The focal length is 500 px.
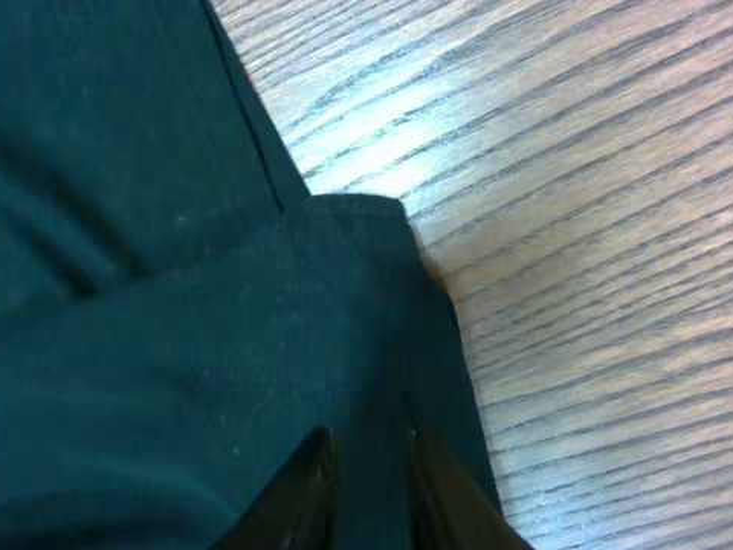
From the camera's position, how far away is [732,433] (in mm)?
163

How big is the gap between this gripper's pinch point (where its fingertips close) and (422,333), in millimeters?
77

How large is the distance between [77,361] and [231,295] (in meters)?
0.068

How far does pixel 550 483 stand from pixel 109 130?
20.1cm

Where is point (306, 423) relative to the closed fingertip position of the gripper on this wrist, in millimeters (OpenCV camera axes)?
(-22, 19, 84)

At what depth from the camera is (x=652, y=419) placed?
0.166 meters

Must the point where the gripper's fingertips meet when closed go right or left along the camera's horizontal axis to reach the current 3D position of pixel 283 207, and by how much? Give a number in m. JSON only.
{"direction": "left", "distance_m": 0.029}

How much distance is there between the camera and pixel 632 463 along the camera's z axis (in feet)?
0.553

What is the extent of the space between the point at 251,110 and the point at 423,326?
0.094 meters

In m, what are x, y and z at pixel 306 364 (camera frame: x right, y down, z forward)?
(-0.021, 0.032, 0.176)

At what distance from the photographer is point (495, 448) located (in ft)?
0.571

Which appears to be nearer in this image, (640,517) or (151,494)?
(640,517)

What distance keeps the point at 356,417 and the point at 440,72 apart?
121 mm

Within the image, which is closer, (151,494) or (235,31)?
(235,31)

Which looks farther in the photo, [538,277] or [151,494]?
[151,494]

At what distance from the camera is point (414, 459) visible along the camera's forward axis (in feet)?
0.265

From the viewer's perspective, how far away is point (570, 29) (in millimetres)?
154

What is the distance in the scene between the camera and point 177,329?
18.1 cm

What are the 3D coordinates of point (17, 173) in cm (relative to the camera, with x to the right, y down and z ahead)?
(-12.9, -3.8, 18.3)

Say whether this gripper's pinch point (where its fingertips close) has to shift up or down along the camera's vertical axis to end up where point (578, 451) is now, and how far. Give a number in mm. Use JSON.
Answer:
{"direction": "down", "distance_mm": 27}

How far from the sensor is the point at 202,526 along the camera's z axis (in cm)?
19.4

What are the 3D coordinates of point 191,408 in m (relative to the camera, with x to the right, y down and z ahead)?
(-0.065, 0.050, 0.185)

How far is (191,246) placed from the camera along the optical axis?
177mm

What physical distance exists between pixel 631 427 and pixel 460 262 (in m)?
0.081

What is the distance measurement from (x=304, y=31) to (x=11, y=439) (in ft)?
0.635
